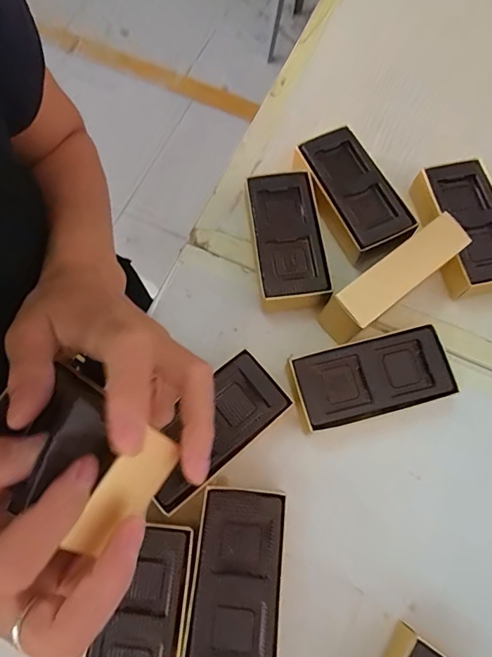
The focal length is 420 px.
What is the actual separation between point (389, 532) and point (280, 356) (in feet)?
0.491

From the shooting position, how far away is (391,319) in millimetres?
356

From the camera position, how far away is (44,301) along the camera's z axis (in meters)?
0.222

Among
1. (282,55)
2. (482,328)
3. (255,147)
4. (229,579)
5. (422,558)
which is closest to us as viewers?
(229,579)

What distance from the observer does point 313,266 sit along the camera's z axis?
0.336 meters

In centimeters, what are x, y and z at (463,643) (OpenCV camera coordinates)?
(14.6, 21.1, 28.4)

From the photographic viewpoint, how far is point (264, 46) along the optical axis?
156.2cm

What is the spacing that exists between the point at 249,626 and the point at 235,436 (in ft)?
0.374

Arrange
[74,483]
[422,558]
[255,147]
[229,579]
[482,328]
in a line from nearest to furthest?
[74,483], [229,579], [422,558], [482,328], [255,147]

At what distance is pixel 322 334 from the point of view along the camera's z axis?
1.135 feet

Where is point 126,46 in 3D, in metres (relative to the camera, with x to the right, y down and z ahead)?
(-0.423, -1.002, 1.507)

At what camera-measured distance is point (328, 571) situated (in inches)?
11.76

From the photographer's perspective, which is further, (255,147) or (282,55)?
(282,55)

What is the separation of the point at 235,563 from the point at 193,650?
52 mm

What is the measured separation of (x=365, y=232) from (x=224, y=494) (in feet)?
0.761

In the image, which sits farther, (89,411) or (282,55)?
(282,55)

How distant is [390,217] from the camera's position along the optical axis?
1.158 feet

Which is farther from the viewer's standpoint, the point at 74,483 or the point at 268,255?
the point at 268,255

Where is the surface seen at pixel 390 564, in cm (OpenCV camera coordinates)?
(10.2, 16.7, 30.0)

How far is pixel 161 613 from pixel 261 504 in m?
0.088

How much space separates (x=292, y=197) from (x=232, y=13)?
1.701 m

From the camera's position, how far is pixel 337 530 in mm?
307

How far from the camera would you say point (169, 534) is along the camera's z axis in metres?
0.272
